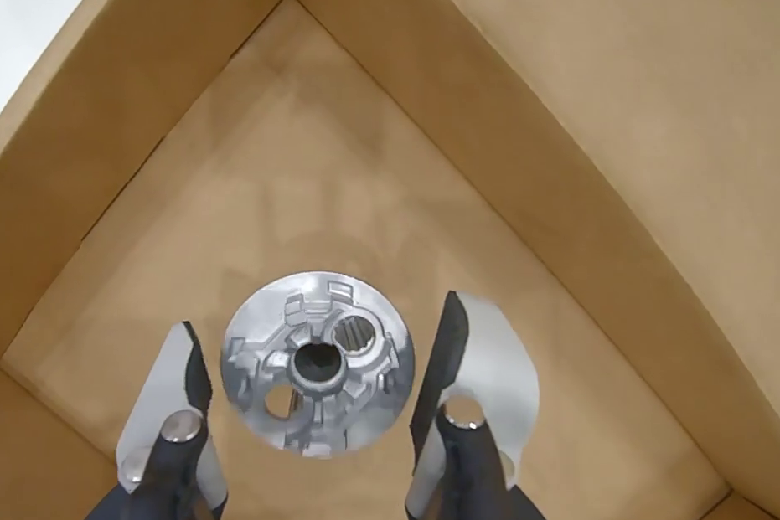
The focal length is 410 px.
Q1. the central hub located at 316,371 how wide
A1. 1.4 cm

